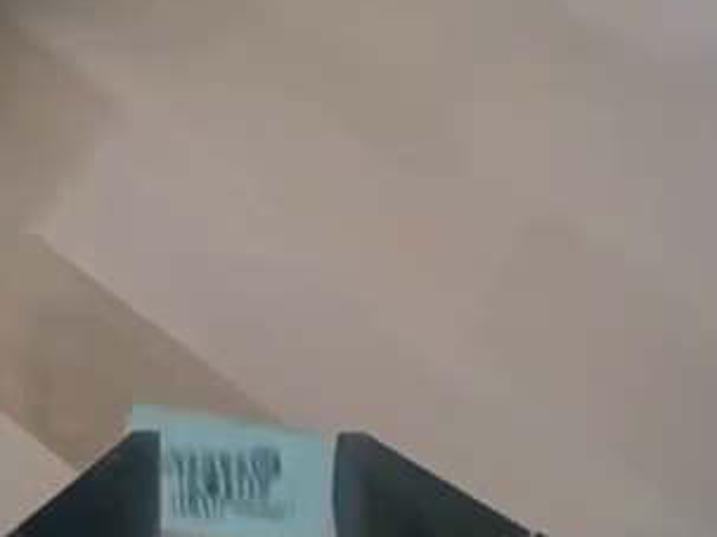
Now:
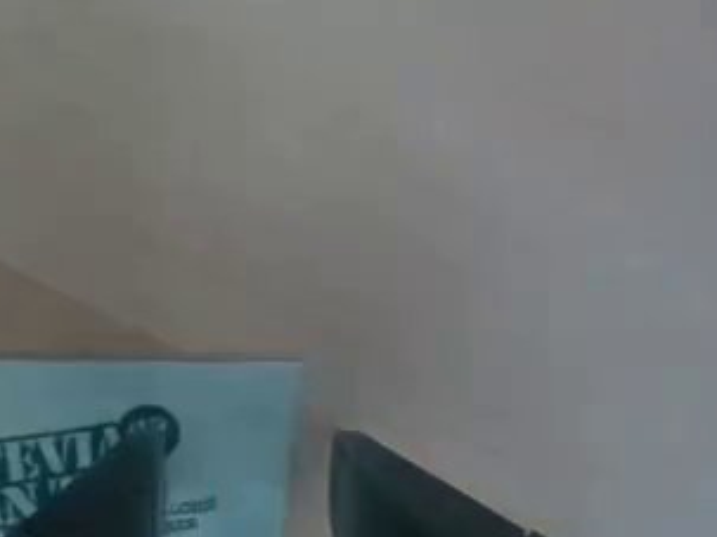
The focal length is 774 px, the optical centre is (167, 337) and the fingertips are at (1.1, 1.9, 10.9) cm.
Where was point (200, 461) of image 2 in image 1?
[288, 482]
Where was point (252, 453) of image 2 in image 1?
[313, 481]
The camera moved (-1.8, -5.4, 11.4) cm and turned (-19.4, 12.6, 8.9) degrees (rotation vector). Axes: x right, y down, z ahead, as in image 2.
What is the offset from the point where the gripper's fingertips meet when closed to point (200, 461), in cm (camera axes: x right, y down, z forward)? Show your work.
Same point in image 1: (288, 482)
Lens distortion: small
With the camera's turn undone = (288, 482) rotated by (19.4, -12.6, -8.9) degrees = (116, 210)
Disparity in y = 210 − 461 = -251 px
Pixels from centre = 210 − 337 = -127 px
Depth = (focal length × move down − pixels from centre × move ahead) ÷ disparity = (774 × (-5.4) − (-127) × 11.4) ÷ (-251) = (-4179.6 − (-1447.8)) ÷ (-251) = -2731.8 ÷ (-251) = 10.9 cm
Right of the camera = (x − centre x) × depth ÷ focal length = (200 − 167) × 10.9 ÷ 774 = 0.5 cm
Down from the camera = (y − centre y) × depth ÷ focal length = (461 − 337) × 10.9 ÷ 774 = 1.7 cm
Offset = (right, down, depth) − fingertips = (0.5, 1.7, 10.9) − (1.1, 1.9, 10.9) = (-0.6, -0.2, 0.0) cm
Would the fingertips close on that exact spot? yes
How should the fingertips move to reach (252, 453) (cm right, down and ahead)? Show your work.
Same point in image 1: (313, 481)
Lens distortion: small
With the camera's turn undone = (313, 481) rotated by (19.4, -12.6, -8.9) degrees = (140, 205)
Disparity in y = 205 − 453 = -248 px
Pixels from centre = 205 − 337 = -132 px
Depth = (focal length × move down − pixels from centre × move ahead) ÷ disparity = (774 × (-5.4) − (-132) × 11.4) ÷ (-248) = (-4179.6 − (-1504.8)) ÷ (-248) = -2674.8 ÷ (-248) = 10.8 cm
Right of the camera = (x − centre x) × depth ÷ focal length = (252 − 167) × 10.8 ÷ 774 = 1.2 cm
Down from the camera = (y − centre y) × depth ÷ focal length = (453 − 337) × 10.8 ÷ 774 = 1.6 cm
Offset = (right, down, depth) − fingertips = (1.2, 1.6, 10.8) − (1.1, 1.9, 10.9) = (0.1, -0.3, -0.1) cm
Would the fingertips close on that exact spot? yes
